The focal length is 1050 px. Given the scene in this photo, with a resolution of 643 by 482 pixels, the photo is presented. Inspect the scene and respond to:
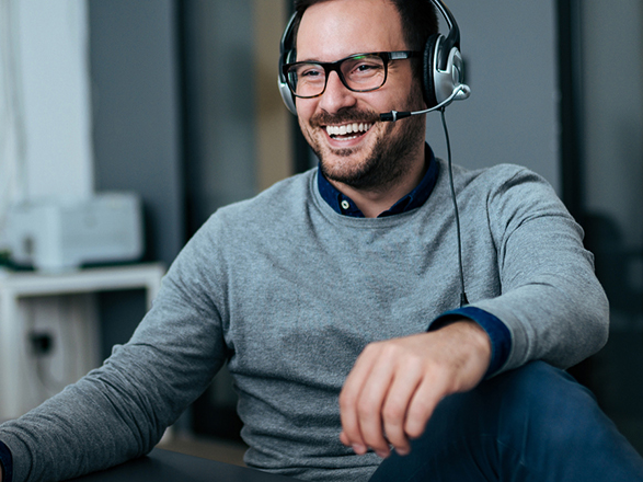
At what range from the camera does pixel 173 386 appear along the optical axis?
1.15 metres

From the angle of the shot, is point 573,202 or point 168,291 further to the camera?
point 573,202

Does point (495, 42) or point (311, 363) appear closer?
point (311, 363)

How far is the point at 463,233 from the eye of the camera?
1.24 m

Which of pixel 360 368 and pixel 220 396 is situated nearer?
pixel 360 368

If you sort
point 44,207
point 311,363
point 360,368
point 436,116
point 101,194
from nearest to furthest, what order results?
point 360,368 → point 311,363 → point 436,116 → point 44,207 → point 101,194

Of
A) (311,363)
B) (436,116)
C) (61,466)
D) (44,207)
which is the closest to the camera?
(61,466)

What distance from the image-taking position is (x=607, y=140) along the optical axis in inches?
109

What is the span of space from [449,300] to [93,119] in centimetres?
320

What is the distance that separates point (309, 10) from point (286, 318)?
0.38 m

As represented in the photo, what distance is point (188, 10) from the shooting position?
3.85 meters

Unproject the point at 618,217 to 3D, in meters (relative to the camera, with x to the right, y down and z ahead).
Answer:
(0.76, -0.06, 2.76)

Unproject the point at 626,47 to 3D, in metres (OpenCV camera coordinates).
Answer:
(0.77, -0.49, 2.72)

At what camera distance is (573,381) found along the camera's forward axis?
718mm

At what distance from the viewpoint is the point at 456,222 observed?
49.1 inches

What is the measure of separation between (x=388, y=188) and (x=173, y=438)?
275cm

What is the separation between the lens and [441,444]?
0.78 m

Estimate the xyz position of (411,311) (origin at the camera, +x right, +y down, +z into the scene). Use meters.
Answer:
(0.10, 0.08, 1.19)

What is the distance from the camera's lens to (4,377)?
3.46 meters

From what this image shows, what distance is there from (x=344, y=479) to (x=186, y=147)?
292cm

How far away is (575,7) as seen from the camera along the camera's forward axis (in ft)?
9.06

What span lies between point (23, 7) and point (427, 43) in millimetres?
3039

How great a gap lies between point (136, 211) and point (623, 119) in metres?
1.79
